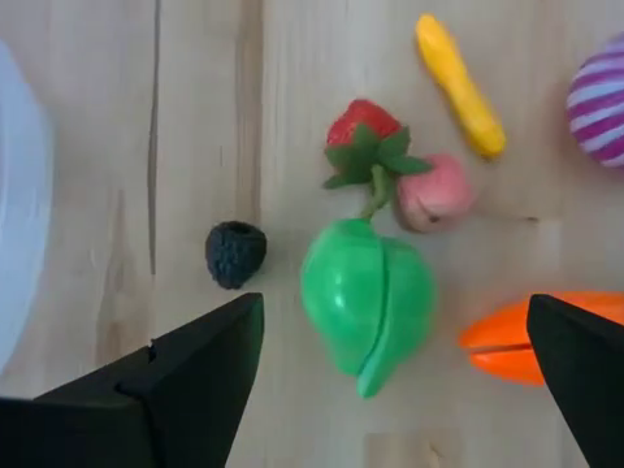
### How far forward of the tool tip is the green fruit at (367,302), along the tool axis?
0.9 inches

